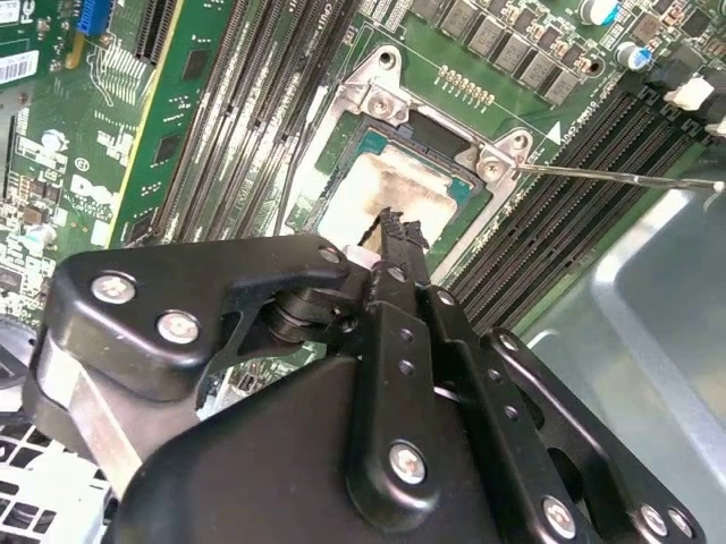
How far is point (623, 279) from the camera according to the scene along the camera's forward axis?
0.180 meters

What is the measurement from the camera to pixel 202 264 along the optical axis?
0.284 ft

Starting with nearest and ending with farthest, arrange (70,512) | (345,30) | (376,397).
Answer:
(376,397)
(345,30)
(70,512)

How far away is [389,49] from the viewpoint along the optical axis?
0.144 m

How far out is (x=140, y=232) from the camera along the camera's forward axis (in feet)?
0.542

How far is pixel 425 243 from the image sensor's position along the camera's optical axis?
0.154 metres

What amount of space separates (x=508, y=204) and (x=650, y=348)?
0.071 m

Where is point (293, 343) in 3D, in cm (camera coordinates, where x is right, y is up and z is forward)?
(-1.6, -1.8, 10.9)

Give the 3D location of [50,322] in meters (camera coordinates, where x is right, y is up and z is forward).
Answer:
(-0.046, -0.008, 0.067)

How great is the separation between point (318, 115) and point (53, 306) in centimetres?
11.3

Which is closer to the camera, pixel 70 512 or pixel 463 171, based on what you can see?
pixel 463 171

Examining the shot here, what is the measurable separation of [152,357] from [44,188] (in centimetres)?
15.1

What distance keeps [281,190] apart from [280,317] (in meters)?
0.078

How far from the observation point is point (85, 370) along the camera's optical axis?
66mm

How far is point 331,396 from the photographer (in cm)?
7.6

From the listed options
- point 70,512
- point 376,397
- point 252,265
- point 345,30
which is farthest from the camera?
point 70,512

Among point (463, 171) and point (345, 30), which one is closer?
point (345, 30)

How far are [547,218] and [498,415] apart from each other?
118mm

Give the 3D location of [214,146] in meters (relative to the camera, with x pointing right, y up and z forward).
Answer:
(-0.053, 0.045, 0.162)

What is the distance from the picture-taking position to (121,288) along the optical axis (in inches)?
2.77

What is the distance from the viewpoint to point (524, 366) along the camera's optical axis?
109mm

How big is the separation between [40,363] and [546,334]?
0.622ft

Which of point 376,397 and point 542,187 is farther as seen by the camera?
point 542,187
